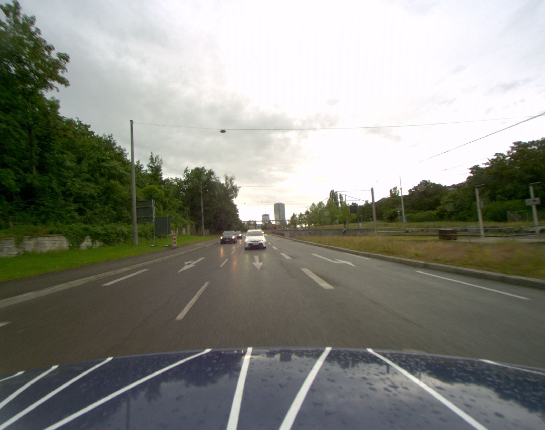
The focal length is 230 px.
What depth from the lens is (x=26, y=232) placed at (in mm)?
11237

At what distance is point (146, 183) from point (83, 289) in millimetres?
37771

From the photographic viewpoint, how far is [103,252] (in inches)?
535

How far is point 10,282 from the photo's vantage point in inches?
267

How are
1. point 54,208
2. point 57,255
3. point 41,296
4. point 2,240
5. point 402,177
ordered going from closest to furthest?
point 41,296
point 2,240
point 57,255
point 54,208
point 402,177

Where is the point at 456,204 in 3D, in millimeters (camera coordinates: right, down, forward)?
(40985, -2148, 57453)

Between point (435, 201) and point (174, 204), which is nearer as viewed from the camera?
point (174, 204)

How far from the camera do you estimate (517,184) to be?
1824 inches

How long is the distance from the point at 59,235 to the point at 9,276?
24.4 ft

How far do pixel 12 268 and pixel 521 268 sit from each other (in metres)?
17.2

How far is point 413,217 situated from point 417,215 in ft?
13.0

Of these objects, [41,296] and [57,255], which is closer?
[41,296]

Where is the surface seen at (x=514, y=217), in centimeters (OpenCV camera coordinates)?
(4047, 71, 4397)

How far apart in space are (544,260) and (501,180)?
58228 mm

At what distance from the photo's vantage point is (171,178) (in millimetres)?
51335

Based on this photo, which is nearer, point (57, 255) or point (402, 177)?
point (57, 255)

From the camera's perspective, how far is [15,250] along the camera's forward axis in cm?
1045

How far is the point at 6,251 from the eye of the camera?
10000 mm

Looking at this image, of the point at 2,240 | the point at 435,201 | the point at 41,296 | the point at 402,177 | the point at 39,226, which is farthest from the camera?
the point at 435,201

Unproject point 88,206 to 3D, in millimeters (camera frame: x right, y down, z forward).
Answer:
(-15927, -754, 18677)

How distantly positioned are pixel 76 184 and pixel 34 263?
10.4m

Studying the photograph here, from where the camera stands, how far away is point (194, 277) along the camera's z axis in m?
8.08

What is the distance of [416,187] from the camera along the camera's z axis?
78.5m
